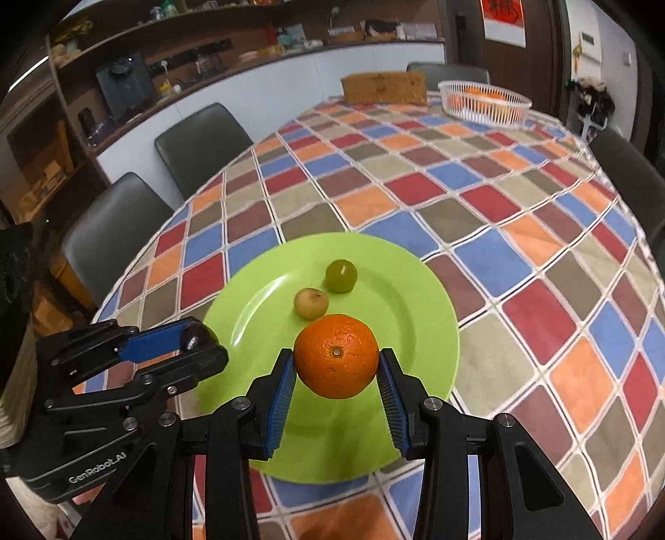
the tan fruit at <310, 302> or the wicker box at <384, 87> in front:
the tan fruit
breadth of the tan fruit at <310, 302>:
0.028 m
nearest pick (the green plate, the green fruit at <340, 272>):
the green plate
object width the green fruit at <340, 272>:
0.027 m
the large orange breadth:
0.038 m
